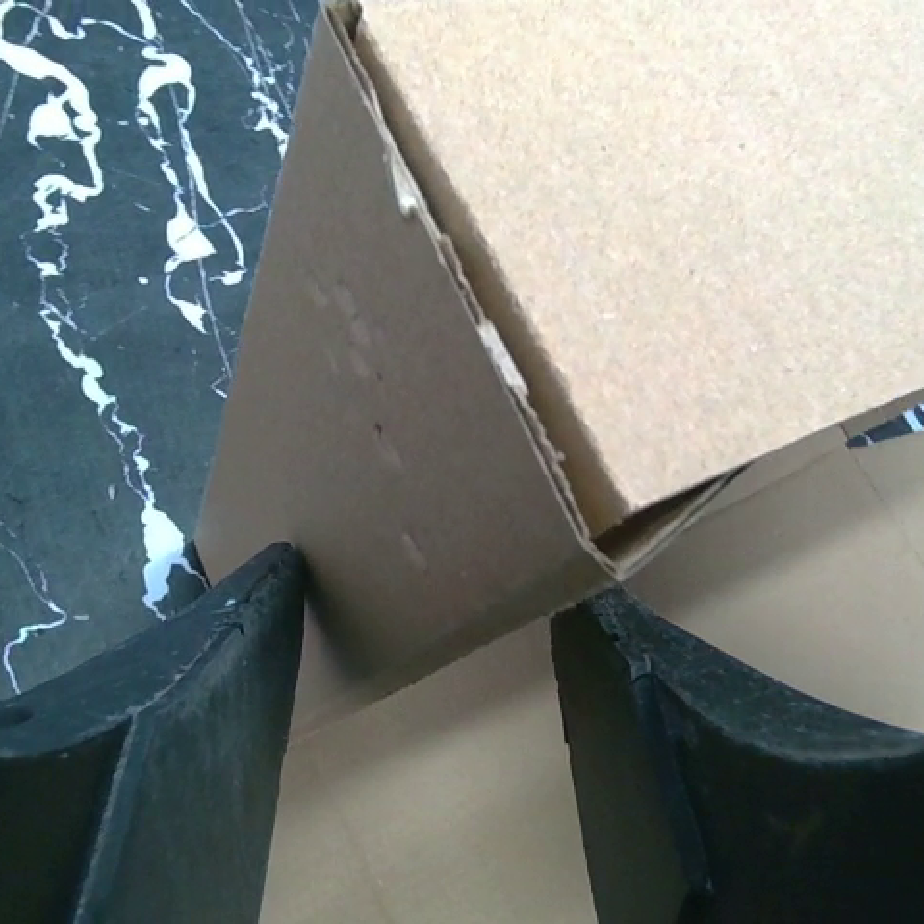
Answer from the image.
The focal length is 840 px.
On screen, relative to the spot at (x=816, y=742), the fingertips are higher.
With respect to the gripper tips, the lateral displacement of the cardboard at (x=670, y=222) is 0.026 m right.
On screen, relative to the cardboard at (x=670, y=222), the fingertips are lower.
